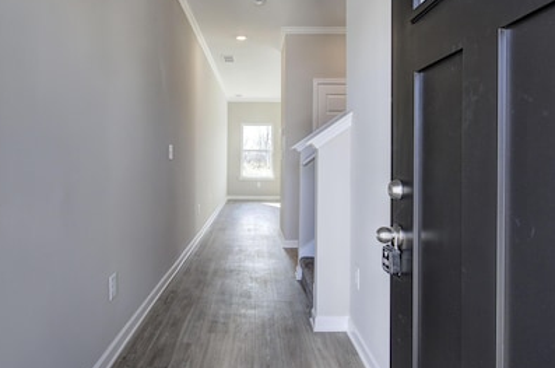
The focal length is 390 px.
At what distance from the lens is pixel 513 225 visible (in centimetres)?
59

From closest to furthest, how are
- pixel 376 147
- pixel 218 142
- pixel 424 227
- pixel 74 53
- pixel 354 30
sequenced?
pixel 424 227
pixel 74 53
pixel 376 147
pixel 354 30
pixel 218 142

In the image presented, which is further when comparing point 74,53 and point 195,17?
point 195,17

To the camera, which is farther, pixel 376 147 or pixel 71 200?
pixel 376 147

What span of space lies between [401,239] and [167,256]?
2646 millimetres

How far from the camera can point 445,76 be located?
744 millimetres

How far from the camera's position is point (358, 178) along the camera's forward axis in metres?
2.20

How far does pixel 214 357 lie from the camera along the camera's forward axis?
2.11 meters

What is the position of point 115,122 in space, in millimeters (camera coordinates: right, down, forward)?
(-865, -329, 1983)

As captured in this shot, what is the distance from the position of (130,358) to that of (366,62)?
199cm

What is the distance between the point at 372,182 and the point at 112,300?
1456 millimetres

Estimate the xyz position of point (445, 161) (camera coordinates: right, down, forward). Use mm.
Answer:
(310, -44, 752)

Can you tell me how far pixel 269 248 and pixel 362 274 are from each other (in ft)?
8.53

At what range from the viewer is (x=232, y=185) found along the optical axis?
9779mm

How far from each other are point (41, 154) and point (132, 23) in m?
1.26

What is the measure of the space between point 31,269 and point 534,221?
4.54 feet

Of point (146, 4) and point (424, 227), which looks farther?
point (146, 4)

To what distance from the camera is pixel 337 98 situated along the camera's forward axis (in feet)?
15.0

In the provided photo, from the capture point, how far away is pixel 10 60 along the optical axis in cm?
111

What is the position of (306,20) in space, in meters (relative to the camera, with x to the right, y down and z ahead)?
(0.30, -1.78, 4.16)

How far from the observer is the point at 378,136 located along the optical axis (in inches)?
73.8

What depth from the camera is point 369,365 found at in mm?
2007

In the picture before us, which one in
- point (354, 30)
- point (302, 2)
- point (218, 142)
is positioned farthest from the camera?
point (218, 142)
